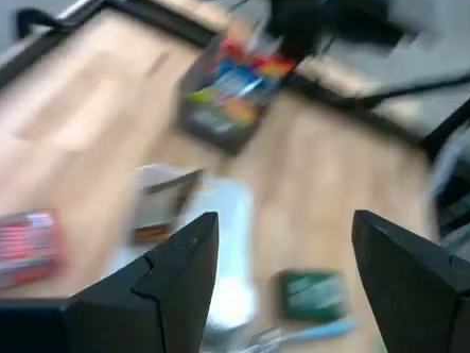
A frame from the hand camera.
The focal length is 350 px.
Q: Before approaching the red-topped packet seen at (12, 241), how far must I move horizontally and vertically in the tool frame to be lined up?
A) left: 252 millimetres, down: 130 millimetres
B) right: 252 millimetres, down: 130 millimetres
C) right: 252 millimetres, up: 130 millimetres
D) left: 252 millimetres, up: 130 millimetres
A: A) left: 252 millimetres, down: 130 millimetres
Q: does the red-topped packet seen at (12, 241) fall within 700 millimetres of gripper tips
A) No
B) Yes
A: B) Yes
